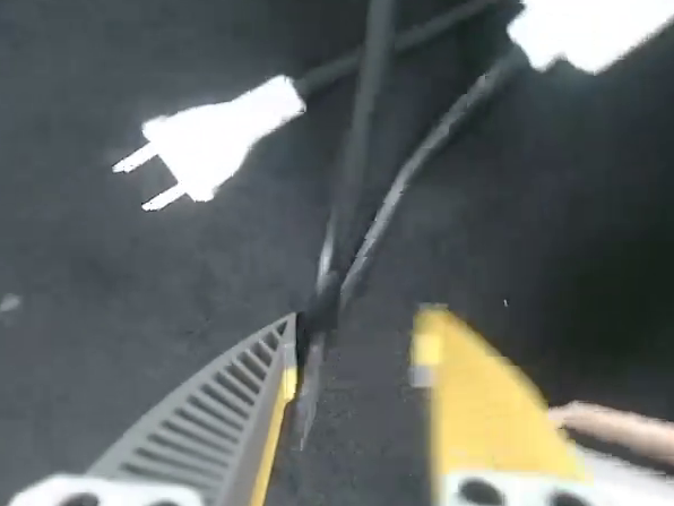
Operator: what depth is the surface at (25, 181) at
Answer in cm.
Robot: 15.1
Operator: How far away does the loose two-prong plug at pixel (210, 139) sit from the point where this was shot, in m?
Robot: 0.137
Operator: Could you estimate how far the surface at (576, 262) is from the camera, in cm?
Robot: 16.2
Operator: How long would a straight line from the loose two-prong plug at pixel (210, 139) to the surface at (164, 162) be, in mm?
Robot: 20
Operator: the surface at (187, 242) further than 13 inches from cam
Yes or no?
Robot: no
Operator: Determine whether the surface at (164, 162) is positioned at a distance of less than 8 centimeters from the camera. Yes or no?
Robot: no
